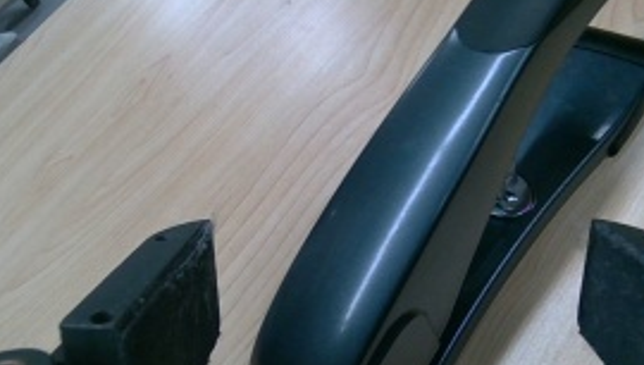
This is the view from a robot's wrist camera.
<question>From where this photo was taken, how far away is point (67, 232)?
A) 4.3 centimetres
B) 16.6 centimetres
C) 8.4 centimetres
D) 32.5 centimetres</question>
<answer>D</answer>
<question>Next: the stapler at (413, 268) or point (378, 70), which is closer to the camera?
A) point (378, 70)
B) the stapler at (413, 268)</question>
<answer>B</answer>
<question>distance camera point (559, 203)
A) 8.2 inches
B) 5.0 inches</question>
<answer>A</answer>
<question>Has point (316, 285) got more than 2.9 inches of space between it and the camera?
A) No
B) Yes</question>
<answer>B</answer>
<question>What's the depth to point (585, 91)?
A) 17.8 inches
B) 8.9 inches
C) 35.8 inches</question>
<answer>B</answer>
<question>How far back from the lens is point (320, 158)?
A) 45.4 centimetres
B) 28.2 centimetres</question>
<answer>B</answer>
